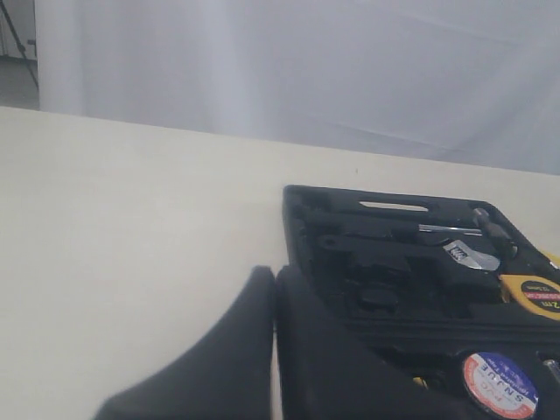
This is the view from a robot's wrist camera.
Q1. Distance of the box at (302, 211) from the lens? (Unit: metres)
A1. 0.481 m

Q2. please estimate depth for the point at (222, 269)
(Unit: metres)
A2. 0.408 m

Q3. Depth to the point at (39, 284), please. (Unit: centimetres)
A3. 35.4 cm

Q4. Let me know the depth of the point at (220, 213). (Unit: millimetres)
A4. 487 mm

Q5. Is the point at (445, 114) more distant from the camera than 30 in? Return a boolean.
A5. True

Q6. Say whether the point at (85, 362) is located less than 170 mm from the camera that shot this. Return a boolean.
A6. False

